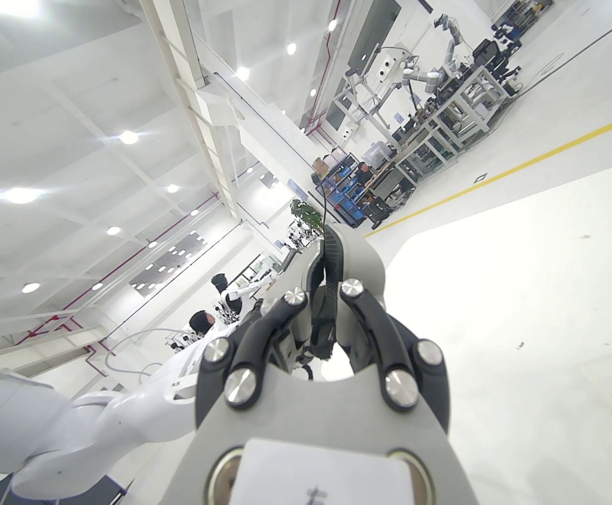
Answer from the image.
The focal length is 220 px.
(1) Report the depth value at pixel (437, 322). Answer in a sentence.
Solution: Pixel (437, 322) appears at a camera distance of 42.9 centimeters.
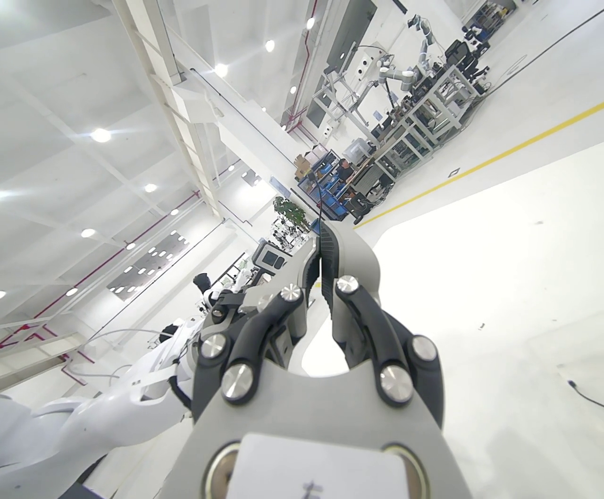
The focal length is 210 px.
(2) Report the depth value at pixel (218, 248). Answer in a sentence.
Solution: Pixel (218, 248) appears at a camera distance of 667.5 centimeters.
